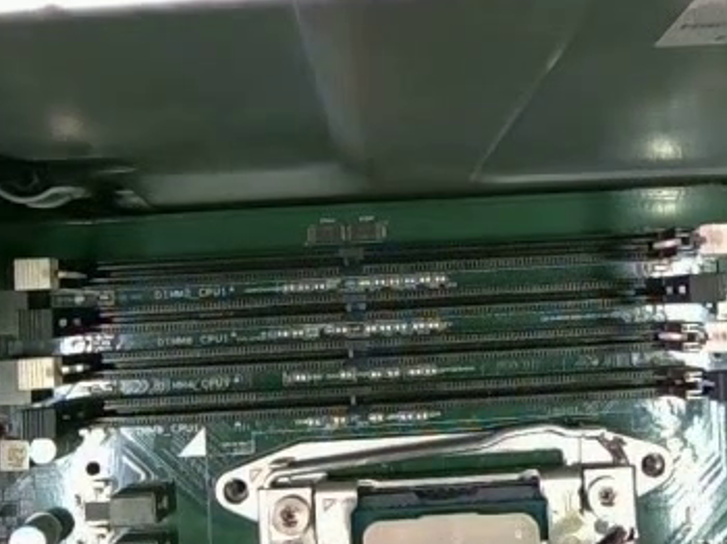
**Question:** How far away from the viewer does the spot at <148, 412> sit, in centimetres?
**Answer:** It's roughly 18.5 centimetres from the lens.

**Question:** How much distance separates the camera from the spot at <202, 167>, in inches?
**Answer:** About 6.2 inches from the camera.

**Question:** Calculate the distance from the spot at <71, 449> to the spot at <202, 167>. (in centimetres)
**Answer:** Approximately 7.5 centimetres.

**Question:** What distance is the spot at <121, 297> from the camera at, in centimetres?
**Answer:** Maybe 18.6 centimetres.

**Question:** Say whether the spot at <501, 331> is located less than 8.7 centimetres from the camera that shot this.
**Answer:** No.

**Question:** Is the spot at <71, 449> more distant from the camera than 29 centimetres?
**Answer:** No.

